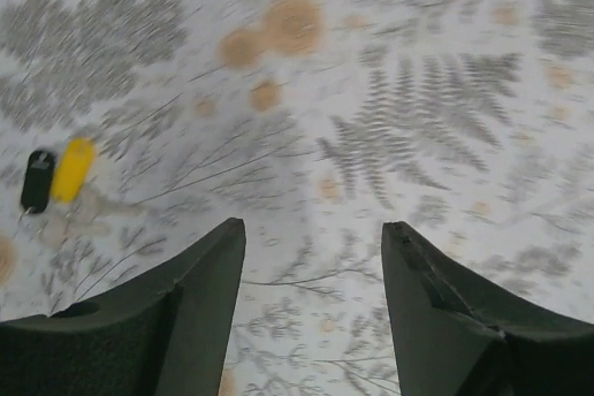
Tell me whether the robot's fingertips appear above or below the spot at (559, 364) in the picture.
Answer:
Above.
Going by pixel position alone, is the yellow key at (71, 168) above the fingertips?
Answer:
Yes.
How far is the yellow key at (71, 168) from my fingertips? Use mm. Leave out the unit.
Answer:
246
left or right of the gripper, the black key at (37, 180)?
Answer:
left
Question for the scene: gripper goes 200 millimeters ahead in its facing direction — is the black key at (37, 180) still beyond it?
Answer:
No.
